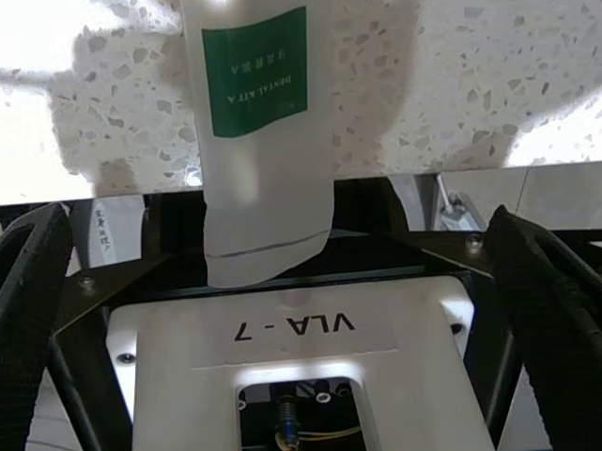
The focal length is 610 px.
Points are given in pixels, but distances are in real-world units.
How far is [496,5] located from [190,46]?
73 millimetres

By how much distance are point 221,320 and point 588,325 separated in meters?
0.217

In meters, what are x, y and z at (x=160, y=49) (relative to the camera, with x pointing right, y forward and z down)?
(-0.035, 0.148, -0.043)

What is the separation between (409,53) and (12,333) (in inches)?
4.47

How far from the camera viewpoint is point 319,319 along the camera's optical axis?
0.293m

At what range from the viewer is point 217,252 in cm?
17.5

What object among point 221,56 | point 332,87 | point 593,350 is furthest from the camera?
point 332,87

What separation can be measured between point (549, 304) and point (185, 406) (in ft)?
0.639

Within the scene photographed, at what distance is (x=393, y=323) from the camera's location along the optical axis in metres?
0.292

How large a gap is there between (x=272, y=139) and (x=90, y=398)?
0.238 m

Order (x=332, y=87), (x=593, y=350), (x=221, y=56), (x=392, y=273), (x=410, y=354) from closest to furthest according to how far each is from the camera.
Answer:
1. (x=593, y=350)
2. (x=221, y=56)
3. (x=332, y=87)
4. (x=410, y=354)
5. (x=392, y=273)

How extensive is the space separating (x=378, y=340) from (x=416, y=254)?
0.201 ft

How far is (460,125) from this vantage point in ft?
0.559

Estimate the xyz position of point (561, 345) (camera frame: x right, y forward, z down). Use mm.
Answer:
(42, 104, 20)

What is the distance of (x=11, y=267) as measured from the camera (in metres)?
0.099

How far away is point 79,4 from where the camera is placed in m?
0.140

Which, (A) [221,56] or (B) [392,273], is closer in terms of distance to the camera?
(A) [221,56]

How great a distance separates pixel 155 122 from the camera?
0.522 ft

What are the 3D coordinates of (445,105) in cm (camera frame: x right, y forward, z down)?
(3.7, 16.6, -3.1)

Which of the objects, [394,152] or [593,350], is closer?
[593,350]

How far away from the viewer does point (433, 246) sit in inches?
12.94

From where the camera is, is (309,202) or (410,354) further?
(410,354)

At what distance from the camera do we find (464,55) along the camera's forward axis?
15.9 cm
